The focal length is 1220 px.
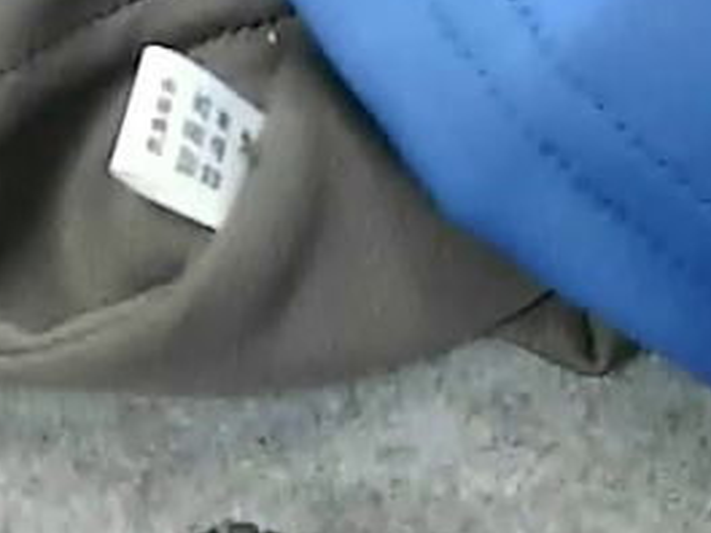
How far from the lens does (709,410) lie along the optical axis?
147 millimetres

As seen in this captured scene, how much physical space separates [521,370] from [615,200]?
35 millimetres

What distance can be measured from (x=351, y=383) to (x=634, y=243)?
1.58 inches

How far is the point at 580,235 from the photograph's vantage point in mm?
119

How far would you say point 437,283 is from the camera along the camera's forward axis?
5.28 inches

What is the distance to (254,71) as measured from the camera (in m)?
0.140

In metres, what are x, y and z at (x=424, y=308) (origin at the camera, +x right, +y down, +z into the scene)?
(0.008, 0.005, 0.134)

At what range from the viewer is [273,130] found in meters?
0.126

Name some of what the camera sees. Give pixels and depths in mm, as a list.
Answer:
- dark brown shirt (79, 222): 142 mm

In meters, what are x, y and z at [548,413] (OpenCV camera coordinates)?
(0.023, 0.017, 0.145)

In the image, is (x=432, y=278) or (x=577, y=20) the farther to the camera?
(x=432, y=278)

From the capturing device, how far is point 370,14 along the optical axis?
123mm

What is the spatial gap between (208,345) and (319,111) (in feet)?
0.088

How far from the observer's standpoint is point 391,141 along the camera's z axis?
0.131 m

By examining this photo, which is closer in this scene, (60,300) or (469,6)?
(469,6)

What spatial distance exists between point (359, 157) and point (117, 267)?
0.109 feet

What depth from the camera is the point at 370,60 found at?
12.3 cm
